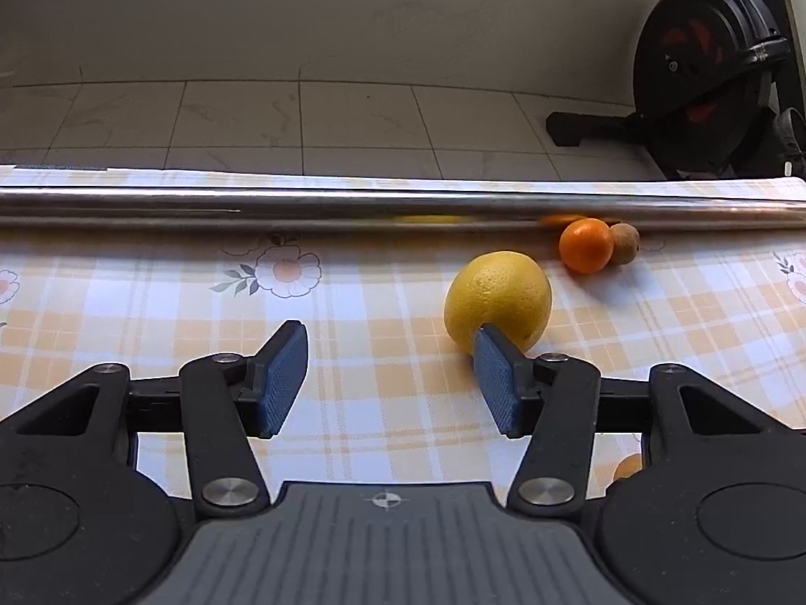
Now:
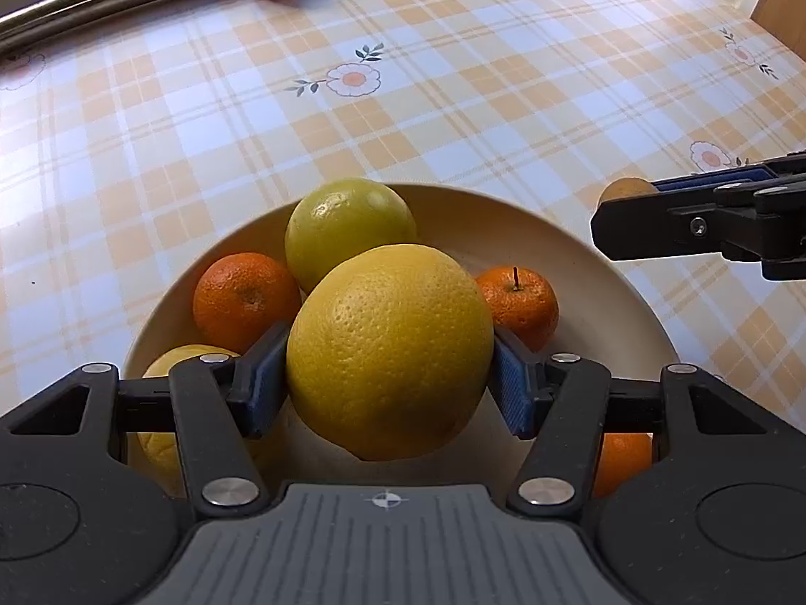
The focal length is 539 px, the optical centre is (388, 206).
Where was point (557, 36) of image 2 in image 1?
[801, 388]
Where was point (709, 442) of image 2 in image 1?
on the gripper
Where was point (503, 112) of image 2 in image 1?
hidden
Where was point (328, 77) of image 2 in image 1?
hidden
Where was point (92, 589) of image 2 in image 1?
on the gripper
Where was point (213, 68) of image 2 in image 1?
hidden
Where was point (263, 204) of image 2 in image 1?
hidden
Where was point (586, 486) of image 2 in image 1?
on the gripper
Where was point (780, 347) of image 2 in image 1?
out of view
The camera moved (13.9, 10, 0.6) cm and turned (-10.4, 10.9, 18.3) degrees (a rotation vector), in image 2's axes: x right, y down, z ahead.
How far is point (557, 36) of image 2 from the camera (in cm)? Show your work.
In image 1: (801, 388)
Lens distortion: too large to triangulate
Estimated depth: about 34.5 cm
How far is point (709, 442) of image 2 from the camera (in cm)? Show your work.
In image 1: it moves with the camera, so can't triangulate
Estimated depth: about 6.4 cm
